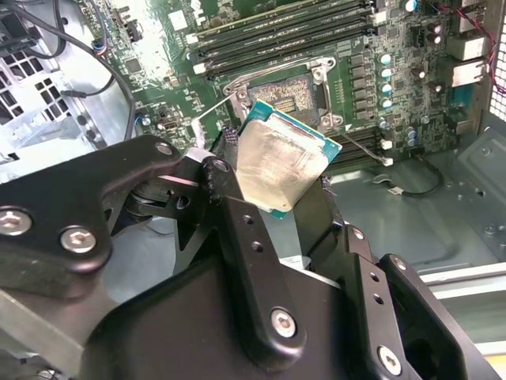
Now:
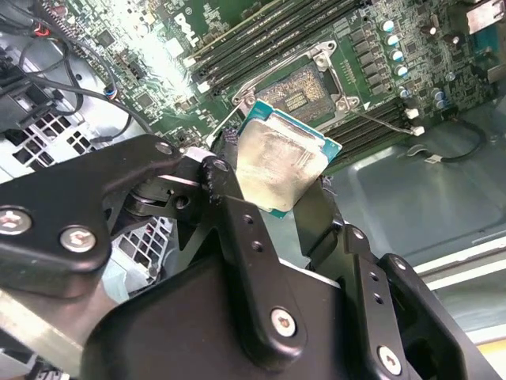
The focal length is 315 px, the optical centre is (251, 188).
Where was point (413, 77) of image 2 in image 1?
[394, 112]
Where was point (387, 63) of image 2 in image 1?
[376, 93]
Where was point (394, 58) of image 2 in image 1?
[383, 90]
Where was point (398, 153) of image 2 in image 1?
[365, 178]
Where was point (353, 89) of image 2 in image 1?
[339, 108]
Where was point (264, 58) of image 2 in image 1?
[265, 57]
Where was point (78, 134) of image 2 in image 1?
[49, 81]
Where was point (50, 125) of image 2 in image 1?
[20, 64]
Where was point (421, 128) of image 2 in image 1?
[391, 160]
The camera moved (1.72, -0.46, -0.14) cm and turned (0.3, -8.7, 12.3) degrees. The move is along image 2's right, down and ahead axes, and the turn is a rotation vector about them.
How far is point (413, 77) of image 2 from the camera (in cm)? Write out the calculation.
Same point in image 1: (394, 112)
Lens distortion: small
Without the rotation = (394, 112) rotated by (-0.3, 8.7, -12.3) degrees = (434, 71)
Parallax in x = 434 − 413 = 21 px
Pixels from centre = 434 − 251 = 183 px
Depth = (focal length × move right − pixels from centre × move ahead) ÷ parallax = (315 × 1.72 − 183 × (-0.14)) ÷ 21 = (541.8 − (-25.62)) ÷ 21 = 567.42 ÷ 21 = 27.0 cm
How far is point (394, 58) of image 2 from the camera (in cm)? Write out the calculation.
Same point in image 1: (383, 90)
Lens distortion: small
Without the rotation = (383, 90) rotated by (-0.3, 8.7, -12.3) degrees = (416, 51)
Parallax in x = 416 − 394 = 22 px
Pixels from centre = 416 − 251 = 165 px
Depth = (focal length × move right − pixels from centre × move ahead) ÷ parallax = (315 × 1.72 − 165 × (-0.14)) ÷ 22 = (541.8 − (-23.1)) ÷ 22 = 564.9 ÷ 22 = 25.7 cm
